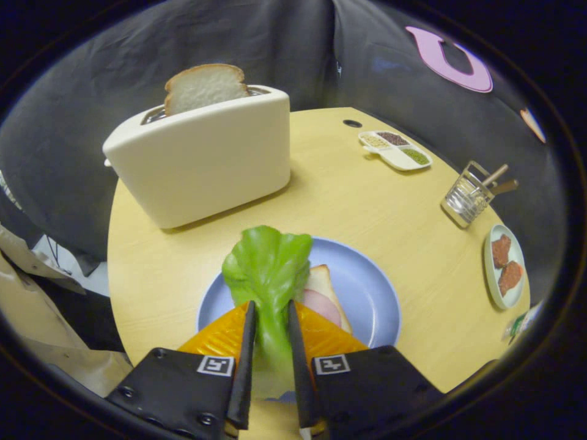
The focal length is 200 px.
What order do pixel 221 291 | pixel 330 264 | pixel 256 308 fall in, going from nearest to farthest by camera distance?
pixel 256 308 → pixel 221 291 → pixel 330 264

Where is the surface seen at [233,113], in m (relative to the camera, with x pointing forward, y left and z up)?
(0.156, 0.053, 0.114)

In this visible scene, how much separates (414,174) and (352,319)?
0.346 metres

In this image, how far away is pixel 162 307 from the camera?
0.600 ft

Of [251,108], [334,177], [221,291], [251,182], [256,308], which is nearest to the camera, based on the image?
[256,308]

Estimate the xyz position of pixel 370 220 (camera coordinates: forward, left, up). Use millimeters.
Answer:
(280, -113, -1)

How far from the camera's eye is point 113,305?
168mm

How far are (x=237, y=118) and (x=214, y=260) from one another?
187 millimetres

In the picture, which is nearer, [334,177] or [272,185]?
[272,185]

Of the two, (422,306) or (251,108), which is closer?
(251,108)

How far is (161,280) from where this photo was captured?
0.673 feet

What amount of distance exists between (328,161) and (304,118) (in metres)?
0.252

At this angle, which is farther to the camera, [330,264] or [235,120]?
[330,264]

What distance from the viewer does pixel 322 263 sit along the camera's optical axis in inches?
8.45

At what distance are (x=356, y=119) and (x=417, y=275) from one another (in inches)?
21.26

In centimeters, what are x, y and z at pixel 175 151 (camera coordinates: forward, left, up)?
(15.6, 11.0, 7.6)

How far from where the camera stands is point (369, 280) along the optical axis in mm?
199

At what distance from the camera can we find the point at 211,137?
0.539 ft

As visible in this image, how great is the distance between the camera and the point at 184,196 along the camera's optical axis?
0.209 m

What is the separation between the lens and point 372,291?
7.64 inches

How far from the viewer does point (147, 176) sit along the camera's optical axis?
0.521 ft

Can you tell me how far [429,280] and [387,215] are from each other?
5.10 inches

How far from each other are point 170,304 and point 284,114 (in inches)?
11.23
